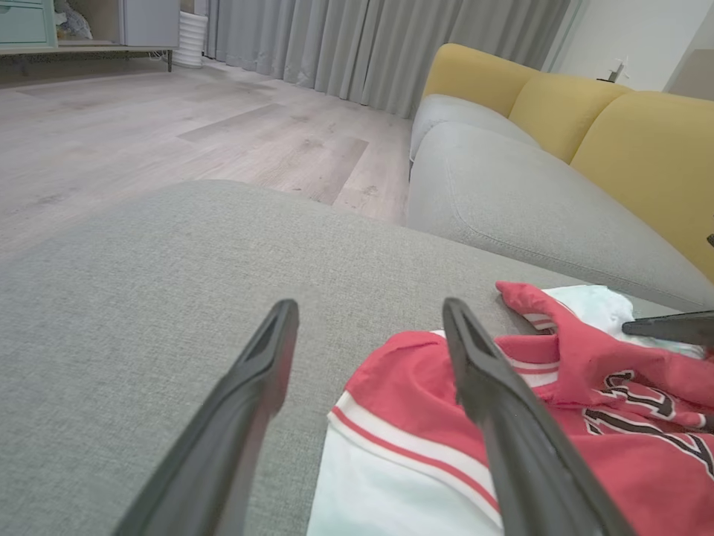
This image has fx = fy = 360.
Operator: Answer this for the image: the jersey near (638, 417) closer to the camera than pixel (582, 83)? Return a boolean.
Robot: true
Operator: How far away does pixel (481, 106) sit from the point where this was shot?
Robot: 238.7 cm
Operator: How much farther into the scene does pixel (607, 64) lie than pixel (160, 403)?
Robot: 186.4 cm
